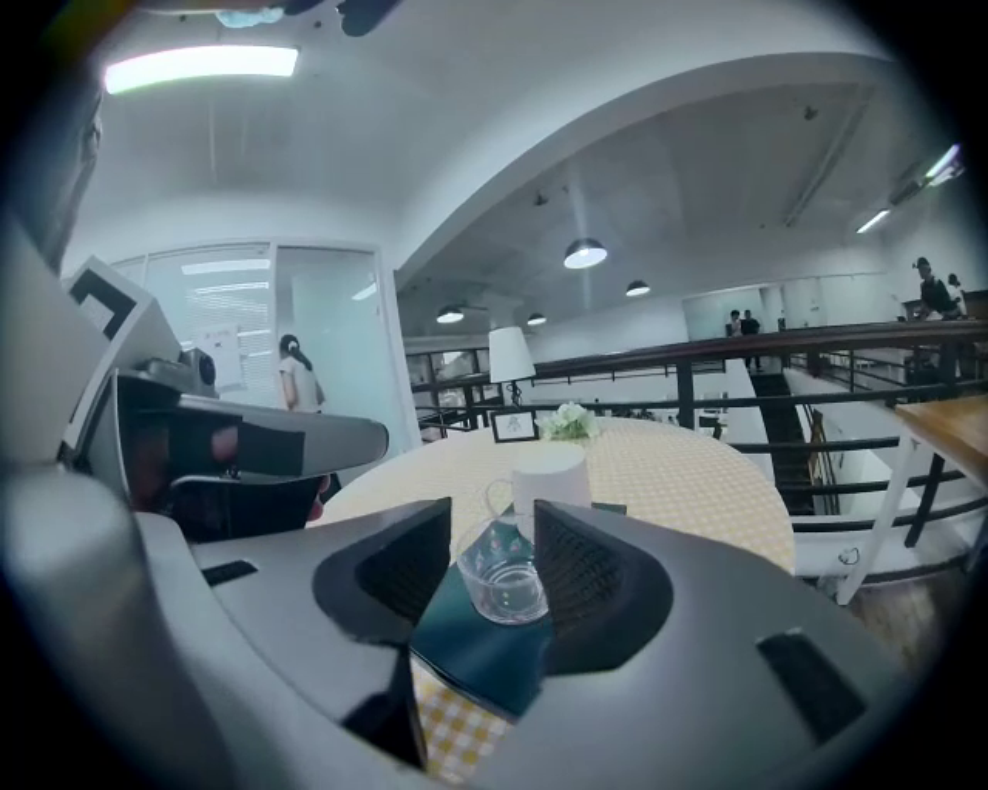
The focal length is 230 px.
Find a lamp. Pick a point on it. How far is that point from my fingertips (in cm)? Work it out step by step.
Where the fingertips would meet: pixel (480, 500), depth ≈ 10.7 cm
Lamp: pixel (513, 366), depth ≈ 74.0 cm
Forward = object depth - fingertip depth = 74.0 - 10.7 = 63.3 cm
Right of the fingertips ≈ 6.7 cm
Down from the fingertips ≈ -13.2 cm
Straight-line distance = sqrt(forward^2 + right^2 + down^2) = sqrt(63.3^2 + 6.7^2 + (-13.2)^2) = 65.0 cm
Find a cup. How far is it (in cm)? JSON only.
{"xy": [510, 563], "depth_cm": 18.9}
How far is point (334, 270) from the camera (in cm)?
171.7
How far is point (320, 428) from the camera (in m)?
0.09
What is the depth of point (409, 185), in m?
1.80
